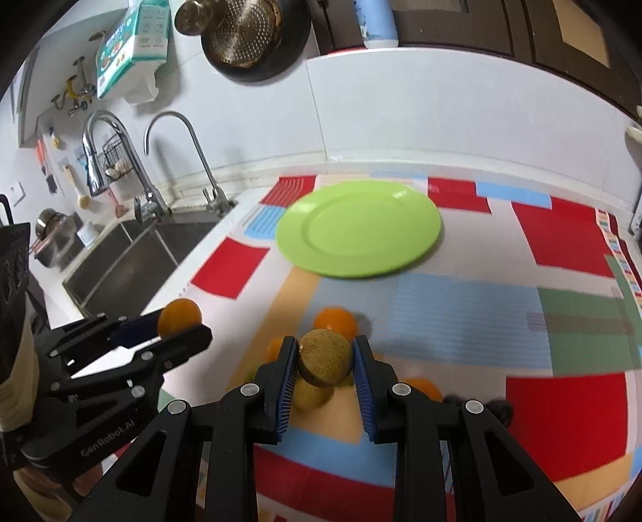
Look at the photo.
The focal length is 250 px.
### What distance separates the plate at column 359, row 227 from the camera?
About 322 mm.

### Find the distance between the brownish-yellow round fruit at column 326, row 357 and the camera.
Around 103 mm.

### Give me the direct distance from the spot at pixel column 279, row 293 to the plate at column 359, row 227.
approx 138 mm

### So how far away from us is the spot at pixel column 336, row 268 in this picture?
259 mm.

### Of the spot at pixel column 456, row 106 and the spot at pixel column 162, row 276, which sits deeper in the scene?
The spot at pixel column 162, row 276 lies farther out.

